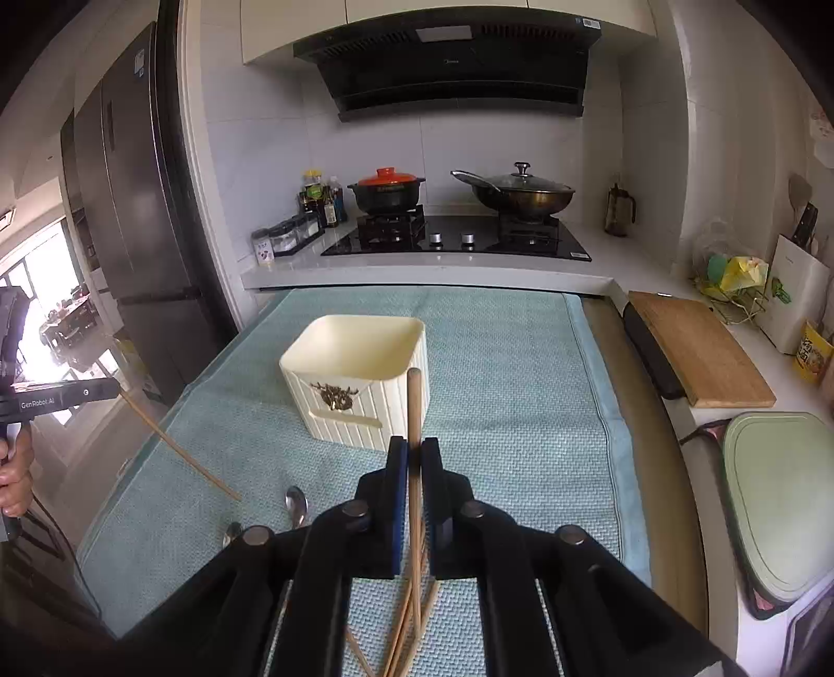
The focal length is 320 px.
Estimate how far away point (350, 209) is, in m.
1.241
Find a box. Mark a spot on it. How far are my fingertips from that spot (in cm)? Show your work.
Where the fingertips would meet: pixel (414, 448), depth ≈ 12.9 cm
Box: pixel (343, 349), depth ≈ 44.8 cm
Forward = object depth - fingertip depth = 44.8 - 12.9 = 31.9 cm
Right of the fingertips ≈ -9.9 cm
Down from the fingertips ≈ -5.2 cm
Total distance = sqrt(forward^2 + right^2 + down^2) = sqrt(31.9^2 + (-9.9)^2 + (-5.2)^2) = 33.8 cm
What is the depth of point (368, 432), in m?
0.381
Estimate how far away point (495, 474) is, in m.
0.358
